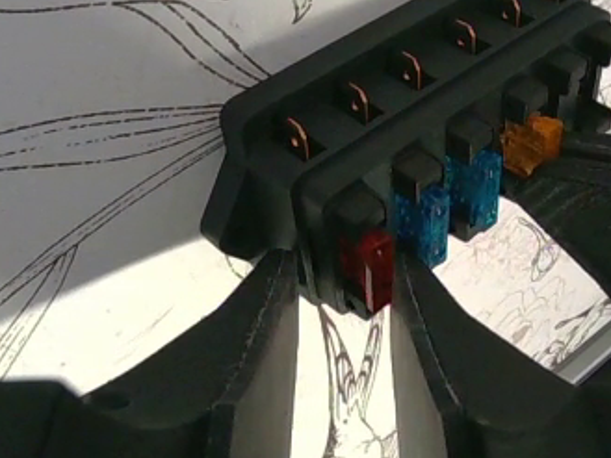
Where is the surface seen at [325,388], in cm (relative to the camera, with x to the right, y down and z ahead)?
(0.6, 4.8, 22.3)

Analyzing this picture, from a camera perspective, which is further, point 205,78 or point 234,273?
point 234,273

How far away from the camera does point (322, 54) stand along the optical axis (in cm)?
14.6

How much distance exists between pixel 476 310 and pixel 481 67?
0.454 feet

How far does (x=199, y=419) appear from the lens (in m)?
0.07

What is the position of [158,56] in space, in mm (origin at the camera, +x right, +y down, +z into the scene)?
(-25, -29, 124)

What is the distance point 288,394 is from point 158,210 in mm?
43

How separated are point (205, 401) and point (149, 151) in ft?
0.22

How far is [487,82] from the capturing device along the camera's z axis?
0.481ft

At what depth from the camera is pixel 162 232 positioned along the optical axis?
0.480 ft

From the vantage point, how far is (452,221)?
15.4cm

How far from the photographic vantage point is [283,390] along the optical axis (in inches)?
4.72

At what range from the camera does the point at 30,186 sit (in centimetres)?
12.2

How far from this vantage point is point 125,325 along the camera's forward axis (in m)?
0.15

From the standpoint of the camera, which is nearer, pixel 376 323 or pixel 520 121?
pixel 520 121

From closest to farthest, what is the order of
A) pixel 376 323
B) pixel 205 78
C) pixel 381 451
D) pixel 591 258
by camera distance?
1. pixel 205 78
2. pixel 591 258
3. pixel 376 323
4. pixel 381 451

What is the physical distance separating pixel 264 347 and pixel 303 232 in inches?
1.76

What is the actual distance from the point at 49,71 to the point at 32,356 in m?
0.06

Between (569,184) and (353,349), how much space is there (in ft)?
0.32

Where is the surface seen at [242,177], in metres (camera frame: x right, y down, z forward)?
(-0.012, -0.010, 0.141)

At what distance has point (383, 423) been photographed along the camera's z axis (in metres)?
0.27

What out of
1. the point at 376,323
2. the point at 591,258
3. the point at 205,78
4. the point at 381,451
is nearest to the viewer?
the point at 205,78

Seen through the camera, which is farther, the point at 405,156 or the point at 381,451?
the point at 381,451
